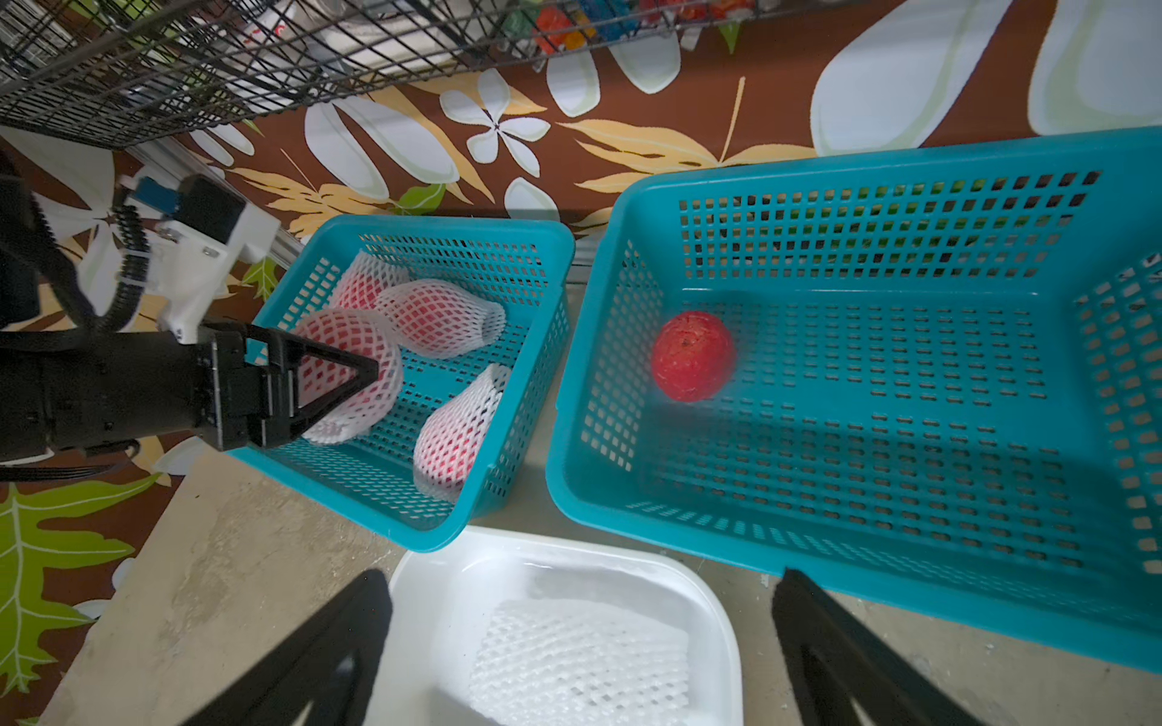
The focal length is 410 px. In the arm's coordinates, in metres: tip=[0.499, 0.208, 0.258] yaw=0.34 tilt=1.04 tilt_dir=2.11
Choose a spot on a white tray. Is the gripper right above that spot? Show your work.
White tray: pixel (449, 585)
Spot straight below the gripper: (686, 618)
Offset right in the picture ≈ -0.193 m
Offset up in the picture ≈ 0.021 m
Picture right, in the arm's axes = (cos(yaw), sin(yaw)) = (cos(0.34), sin(0.34)) = (0.943, 0.333)
Picture up, in the arm's axes = (-sin(yaw), cos(yaw)) = (-0.333, 0.943)
Move = offset right × picture right + offset up × picture up = -0.193 × (0.943, 0.333) + 0.021 × (-0.333, 0.943) = (-0.189, -0.044) m
Goal = tip + move = (0.499, 0.208) + (-0.189, -0.044) = (0.310, 0.164) m
Length of the move = √((-0.189)² + (-0.044)²) = 0.194 m
Lined up (within 0.02 m)? 0.194 ≥ 0.02, so no
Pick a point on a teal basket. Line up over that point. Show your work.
Teal basket: pixel (922, 452)
Spot straight below the gripper: (686, 618)
Offset right in the picture ≈ 0.172 m
Offset up in the picture ≈ 0.094 m
Picture right, in the arm's axes = (cos(yaw), sin(yaw)) = (cos(0.34), sin(0.34)) = (0.943, 0.333)
Picture up, in the arm's axes = (-sin(yaw), cos(yaw)) = (-0.333, 0.943)
Move = offset right × picture right + offset up × picture up = 0.172 × (0.943, 0.333) + 0.094 × (-0.333, 0.943) = (0.131, 0.146) m
Goal = tip + move = (0.499, 0.208) + (0.131, 0.146) = (0.630, 0.354) m
Length of the move = √(0.131² + 0.146²) = 0.196 m
Lined up before moving (within 0.02 m)? 0.196 ≥ 0.02, so no
